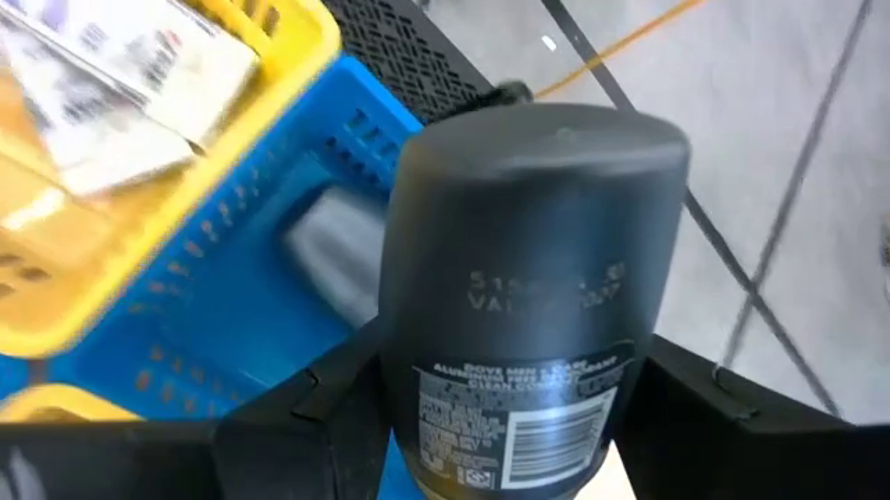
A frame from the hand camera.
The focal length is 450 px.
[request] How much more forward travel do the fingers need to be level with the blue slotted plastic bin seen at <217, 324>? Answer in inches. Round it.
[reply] 2 inches along the approach axis.
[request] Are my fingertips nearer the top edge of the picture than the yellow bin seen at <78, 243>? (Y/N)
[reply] N.
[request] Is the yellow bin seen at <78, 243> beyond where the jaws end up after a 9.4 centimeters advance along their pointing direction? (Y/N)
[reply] N
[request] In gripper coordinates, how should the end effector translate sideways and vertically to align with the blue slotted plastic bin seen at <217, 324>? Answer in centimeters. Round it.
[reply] Aligning the claw with the blue slotted plastic bin seen at <217, 324> in the gripper frame takes 10 centimeters to the left and 3 centimeters down.
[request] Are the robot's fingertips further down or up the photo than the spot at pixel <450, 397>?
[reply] In the photo, the robot's fingertips appear further up.
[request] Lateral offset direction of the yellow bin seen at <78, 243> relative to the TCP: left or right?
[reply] My answer: left.
